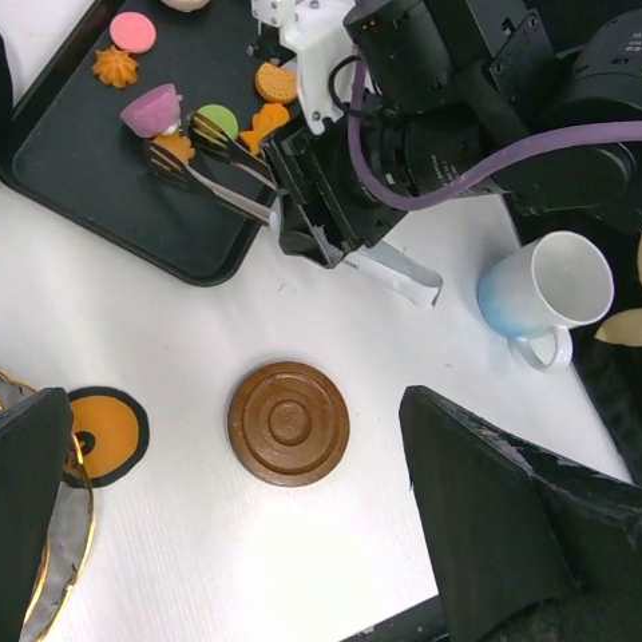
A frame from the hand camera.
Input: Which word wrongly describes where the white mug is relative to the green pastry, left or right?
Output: left
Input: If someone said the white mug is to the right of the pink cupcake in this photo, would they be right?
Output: yes
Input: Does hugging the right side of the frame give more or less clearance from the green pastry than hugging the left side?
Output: more
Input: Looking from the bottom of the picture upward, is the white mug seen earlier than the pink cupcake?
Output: yes
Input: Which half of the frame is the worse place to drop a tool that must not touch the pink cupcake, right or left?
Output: left
